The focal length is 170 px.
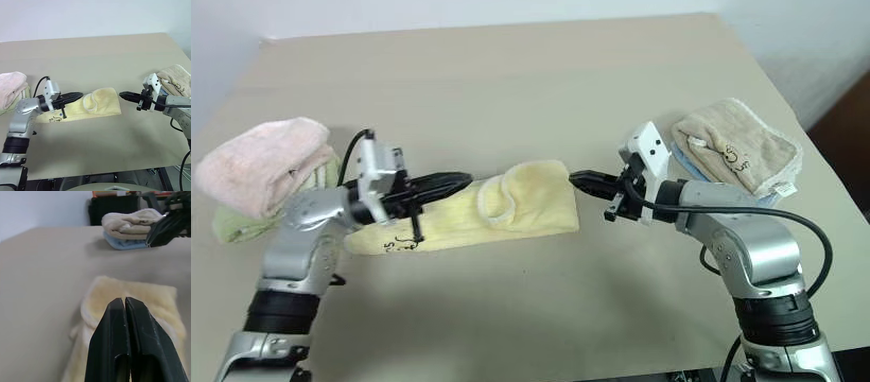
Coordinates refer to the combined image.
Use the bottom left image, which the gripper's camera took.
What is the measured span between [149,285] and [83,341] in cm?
11.8

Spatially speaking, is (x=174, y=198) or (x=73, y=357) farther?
(x=174, y=198)

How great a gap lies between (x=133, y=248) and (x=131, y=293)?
25.0 centimetres

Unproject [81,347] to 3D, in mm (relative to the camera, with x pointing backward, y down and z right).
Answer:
(-175, 65, -14)

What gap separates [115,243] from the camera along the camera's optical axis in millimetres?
431

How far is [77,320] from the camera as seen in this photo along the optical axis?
227mm

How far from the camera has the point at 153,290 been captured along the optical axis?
0.216 metres

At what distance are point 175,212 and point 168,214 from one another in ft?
0.033

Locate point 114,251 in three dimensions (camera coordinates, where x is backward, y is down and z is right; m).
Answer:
(-0.435, -0.093, 0.051)

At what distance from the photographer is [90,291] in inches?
8.81

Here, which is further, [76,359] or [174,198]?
[174,198]

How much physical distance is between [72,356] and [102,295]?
0.083 m

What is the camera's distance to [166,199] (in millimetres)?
228

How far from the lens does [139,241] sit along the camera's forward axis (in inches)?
16.99

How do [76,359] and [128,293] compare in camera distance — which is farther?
[128,293]

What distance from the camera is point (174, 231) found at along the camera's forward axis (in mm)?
205

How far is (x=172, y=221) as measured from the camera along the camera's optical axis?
20.6cm

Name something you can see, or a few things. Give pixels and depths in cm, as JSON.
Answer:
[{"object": "light blue cloth", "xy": [122, 243], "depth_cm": 43.3}]
